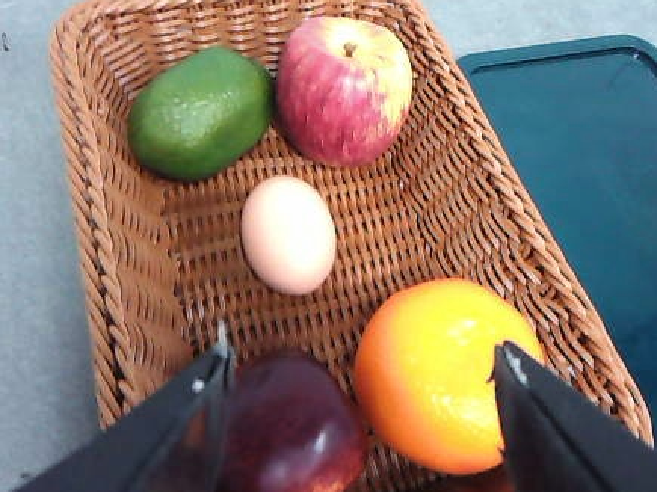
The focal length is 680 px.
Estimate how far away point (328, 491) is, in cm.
24.0
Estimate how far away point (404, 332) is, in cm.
27.1
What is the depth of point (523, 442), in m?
0.107
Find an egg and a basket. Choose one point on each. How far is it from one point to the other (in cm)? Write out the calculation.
Egg: at (289, 234), depth ≈ 30.8 cm
Basket: at (111, 231), depth ≈ 28.0 cm
Gap in the image plane ≈ 6.9 cm
Depth gap = 30.8 − 28.0 = 2.8 cm
Distance = √(gap in the image plane² + depth gap²) = √(6.9² + 2.8²) = 7.4 cm
